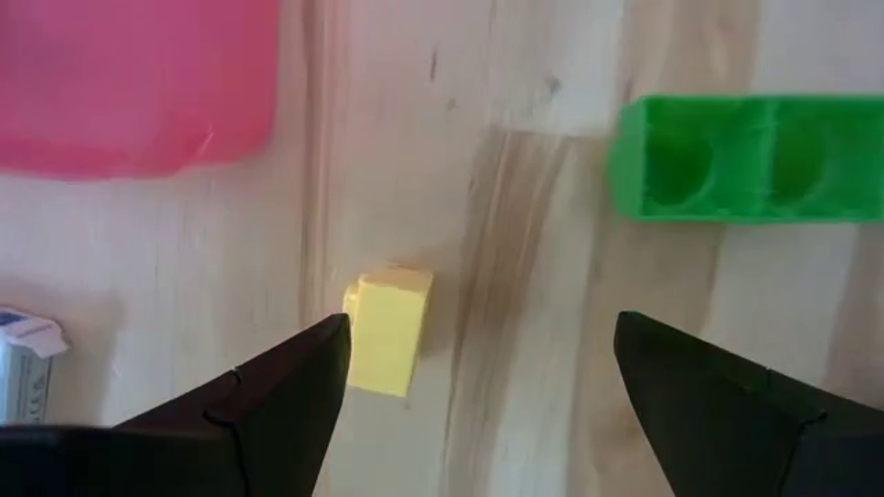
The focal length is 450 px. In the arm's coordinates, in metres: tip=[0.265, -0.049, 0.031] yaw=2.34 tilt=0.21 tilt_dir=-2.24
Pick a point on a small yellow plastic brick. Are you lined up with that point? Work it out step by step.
Small yellow plastic brick: at (384, 298)
Where the gripper would land: (479, 287)
Offset right in the image ≈ -0.028 m
Offset up in the image ≈ 0.004 m
Image right, in the arm's axes = (cos(yaw), sin(yaw)) = (cos(2.34), sin(2.34)) = (-0.696, 0.718)
Image up, in the arm's axes = (-sin(yaw), cos(yaw)) = (-0.718, -0.696)
Move = offset right × image right + offset up × image up = -0.028 × (-0.696, 0.718) + 0.004 × (-0.718, -0.696) = (0.017, -0.023) m
Goal = tip + move = (0.265, -0.049) + (0.017, -0.023) = (0.282, -0.072) m
Distance to move = √(0.017² + (-0.023)²) = 0.029 m
Lined up (within 0.02 m)? 0.029 ≥ 0.02, so no
